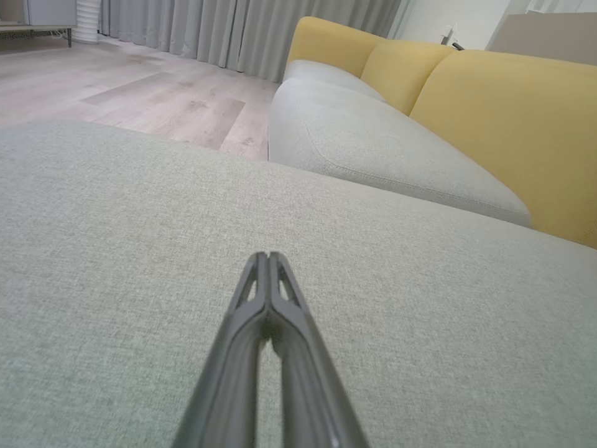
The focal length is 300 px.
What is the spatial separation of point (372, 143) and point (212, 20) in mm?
3248

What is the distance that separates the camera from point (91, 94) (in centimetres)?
147.9

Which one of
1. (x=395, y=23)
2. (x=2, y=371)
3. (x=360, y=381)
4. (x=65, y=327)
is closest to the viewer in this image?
(x=2, y=371)

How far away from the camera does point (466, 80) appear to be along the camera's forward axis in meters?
1.24

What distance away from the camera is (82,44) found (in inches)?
94.80

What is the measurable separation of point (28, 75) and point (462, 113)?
208.5 centimetres

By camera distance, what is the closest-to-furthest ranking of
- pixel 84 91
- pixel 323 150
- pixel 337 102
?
1. pixel 323 150
2. pixel 337 102
3. pixel 84 91

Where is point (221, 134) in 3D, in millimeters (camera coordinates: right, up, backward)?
(-393, 460, -1535)

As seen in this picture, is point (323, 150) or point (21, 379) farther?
point (323, 150)

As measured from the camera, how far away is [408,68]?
5.749ft

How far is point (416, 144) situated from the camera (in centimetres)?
79.6

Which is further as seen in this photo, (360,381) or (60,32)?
(60,32)

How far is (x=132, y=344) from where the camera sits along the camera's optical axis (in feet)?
0.46

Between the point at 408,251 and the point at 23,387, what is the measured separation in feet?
0.92

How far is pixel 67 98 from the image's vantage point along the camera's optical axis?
1339 millimetres

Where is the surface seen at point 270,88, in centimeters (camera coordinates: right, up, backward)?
(-27.5, 132.1, -299.5)

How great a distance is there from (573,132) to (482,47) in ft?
4.03

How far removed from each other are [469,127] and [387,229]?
1019 millimetres

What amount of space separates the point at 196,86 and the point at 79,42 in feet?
4.14

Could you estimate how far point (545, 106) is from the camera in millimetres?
851

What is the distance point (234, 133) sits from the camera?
1.61m

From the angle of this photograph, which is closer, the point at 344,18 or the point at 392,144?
the point at 392,144

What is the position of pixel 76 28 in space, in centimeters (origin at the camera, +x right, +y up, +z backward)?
(-183.5, 163.8, -232.9)
